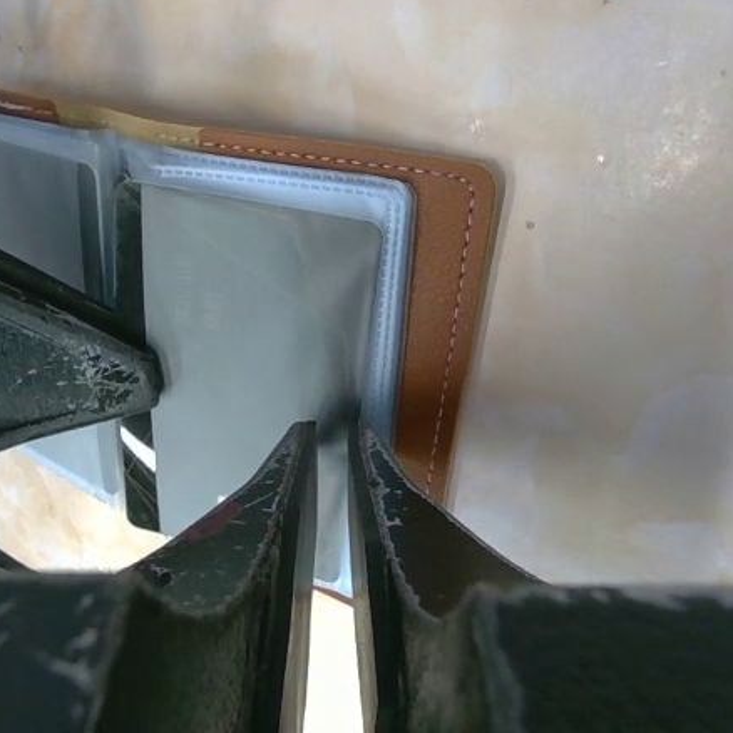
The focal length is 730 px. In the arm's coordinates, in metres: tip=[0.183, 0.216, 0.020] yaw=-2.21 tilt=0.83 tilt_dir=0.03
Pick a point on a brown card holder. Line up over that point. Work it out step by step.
Brown card holder: pixel (452, 184)
Going straight down, the gripper lands at: (338, 432)
Error right in the image: about 0.022 m
Error up in the image: about 0.051 m
Image right, in the arm's axes = (cos(yaw), sin(yaw)) = (cos(-2.21), sin(-2.21)) = (-0.597, -0.803)
Image up, in the arm's axes = (-sin(yaw), cos(yaw)) = (0.803, -0.597)
Move = error right * image right + error up * image up = 0.022 * (-0.597, -0.803) + 0.051 * (0.803, -0.597) = (0.028, -0.048) m
Target = tip + move = (0.183, 0.216) + (0.028, -0.048) = (0.211, 0.168) m
Length of the move = sqrt(0.028^2 + (-0.048)^2) = 0.056 m
Lined up already (within 0.02 m)? 0.056 >= 0.02, so no
